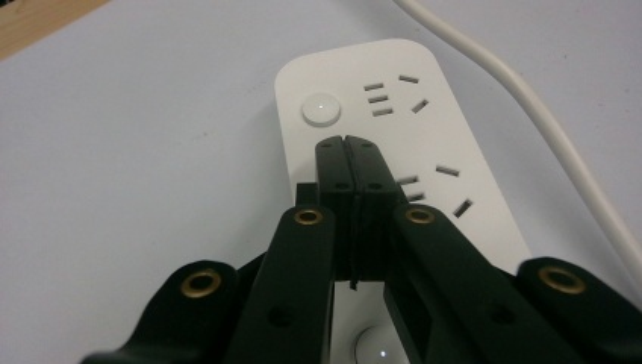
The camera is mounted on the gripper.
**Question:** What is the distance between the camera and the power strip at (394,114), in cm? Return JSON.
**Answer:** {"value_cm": 12.7}

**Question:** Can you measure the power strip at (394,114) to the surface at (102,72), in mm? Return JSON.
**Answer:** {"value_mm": 181}

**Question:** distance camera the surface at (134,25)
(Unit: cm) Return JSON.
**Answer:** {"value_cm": 21.6}

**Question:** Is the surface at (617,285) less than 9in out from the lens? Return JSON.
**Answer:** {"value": true}

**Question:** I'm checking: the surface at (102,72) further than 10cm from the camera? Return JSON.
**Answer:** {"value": true}

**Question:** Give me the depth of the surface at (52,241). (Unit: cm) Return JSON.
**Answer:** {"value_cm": 15.0}

